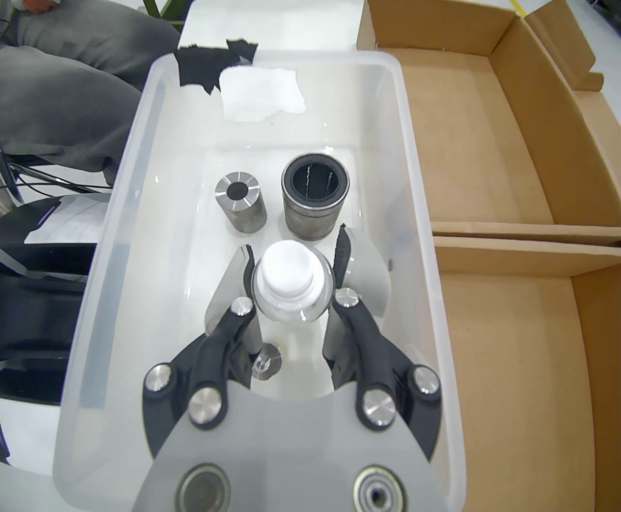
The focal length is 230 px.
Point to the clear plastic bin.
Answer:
(413,160)

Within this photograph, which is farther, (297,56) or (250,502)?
(297,56)

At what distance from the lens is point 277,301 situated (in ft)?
0.333

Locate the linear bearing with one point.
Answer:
(315,193)

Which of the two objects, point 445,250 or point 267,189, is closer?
point 445,250

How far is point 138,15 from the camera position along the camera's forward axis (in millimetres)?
438

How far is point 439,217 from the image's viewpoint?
9.59 inches

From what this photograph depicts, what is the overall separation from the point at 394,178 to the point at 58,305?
0.698 m

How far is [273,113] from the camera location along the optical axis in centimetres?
22.8

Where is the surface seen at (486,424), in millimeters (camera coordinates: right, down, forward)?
(157, 153, 186)

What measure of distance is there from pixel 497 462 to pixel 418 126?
0.350 metres

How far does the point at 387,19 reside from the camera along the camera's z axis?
0.954ft

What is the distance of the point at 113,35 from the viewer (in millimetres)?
423

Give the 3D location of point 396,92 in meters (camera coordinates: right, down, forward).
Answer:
(0.069, -0.118, 0.170)

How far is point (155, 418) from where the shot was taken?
6.1 cm

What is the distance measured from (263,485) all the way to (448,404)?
0.103m

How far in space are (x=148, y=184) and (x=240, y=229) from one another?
8.5cm

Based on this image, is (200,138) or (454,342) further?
(200,138)

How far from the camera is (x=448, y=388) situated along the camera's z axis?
0.110m

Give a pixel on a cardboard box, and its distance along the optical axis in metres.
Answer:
(485,145), 0.273 metres
